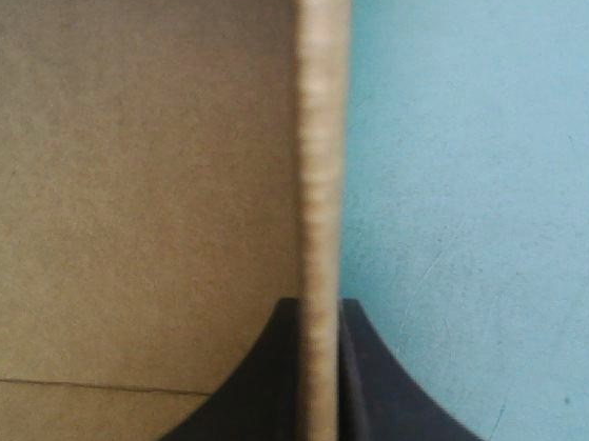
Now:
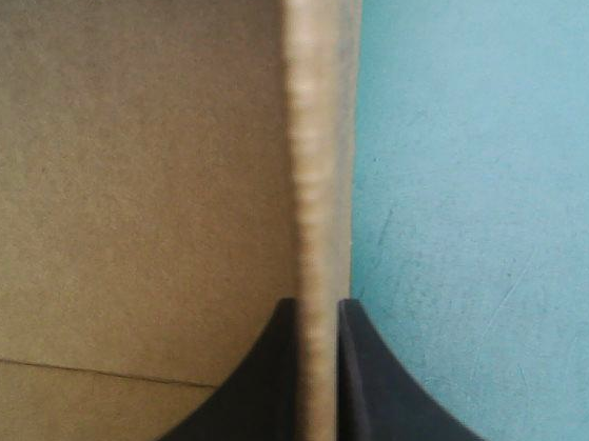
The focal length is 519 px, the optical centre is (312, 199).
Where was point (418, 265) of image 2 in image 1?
[359, 232]
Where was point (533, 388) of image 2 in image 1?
[456, 341]
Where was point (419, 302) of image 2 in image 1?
[358, 265]
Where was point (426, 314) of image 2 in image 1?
[363, 275]
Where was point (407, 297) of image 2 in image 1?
[347, 260]
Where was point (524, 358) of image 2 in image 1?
[449, 314]
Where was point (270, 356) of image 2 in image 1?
on the gripper
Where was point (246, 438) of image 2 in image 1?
on the gripper
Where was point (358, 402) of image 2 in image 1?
on the gripper
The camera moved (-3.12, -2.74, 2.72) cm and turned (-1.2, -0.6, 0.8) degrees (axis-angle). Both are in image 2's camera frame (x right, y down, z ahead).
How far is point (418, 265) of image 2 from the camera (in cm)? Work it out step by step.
In image 1: (359, 232)
Lens distortion: small
Corrected for the turn = (359, 232) rotated by (1.2, 0.6, -0.8) degrees = (365, 220)
Parallax in x = 365 - 418 = -53 px
Pixels from centre = 365 - 312 = 53 px
Depth = (focal length * move right - pixels from centre * move ahead) / parallax = (519 * (-3.12) - 53 * 2.72) / (-53) = (-1619.28 - 144.16) / (-53) = -1763.44 / (-53) = 33.3 cm
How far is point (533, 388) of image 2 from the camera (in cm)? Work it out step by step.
In image 1: (456, 341)
Lens distortion: small
Corrected for the turn = (456, 341) rotated by (1.2, 0.6, -0.8) degrees = (463, 328)
Parallax in x = 463 - 533 = -70 px
Pixels from centre = 463 - 312 = 151 px
Depth = (focal length * move right - pixels from centre * move ahead) / parallax = (519 * (-3.12) - 151 * 2.72) / (-70) = (-1619.28 - 410.72) / (-70) = -2030 / (-70) = 29.0 cm
